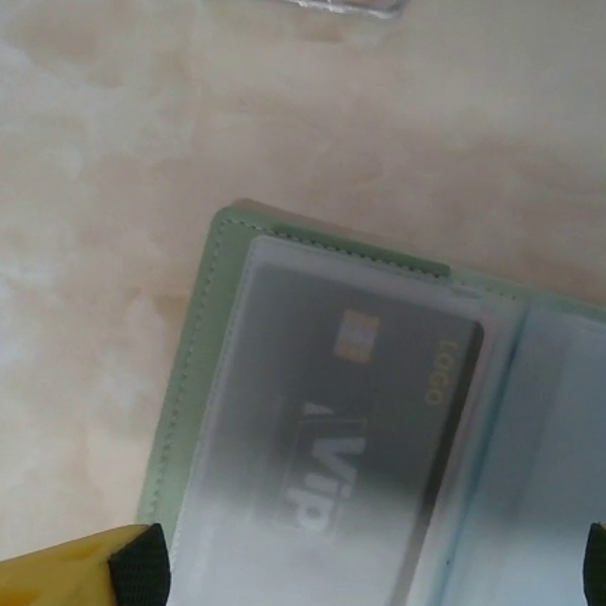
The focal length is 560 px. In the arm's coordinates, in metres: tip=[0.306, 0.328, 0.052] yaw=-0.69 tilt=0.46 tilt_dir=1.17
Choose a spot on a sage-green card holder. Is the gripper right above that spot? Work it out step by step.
Sage-green card holder: pixel (397, 436)
Where the gripper would land: (397, 496)
Error right in the picture ≈ -0.001 m
Error up in the picture ≈ 0.014 m
Picture right, in the arm's axes = (cos(yaw), sin(yaw)) = (cos(-0.69), sin(-0.69)) = (0.771, -0.637)
Picture up, in the arm's axes = (-sin(yaw), cos(yaw)) = (0.637, 0.771)
Move = error right × picture right + error up × picture up = -0.001 × (0.771, -0.637) + 0.014 × (0.637, 0.771) = (0.008, 0.011) m
Goal = tip + move = (0.306, 0.328) + (0.008, 0.011) = (0.314, 0.339) m
Distance to move = √(0.008² + 0.011²) = 0.014 m
Lined up (within 0.02 m)? 0.014 < 0.02, so yes
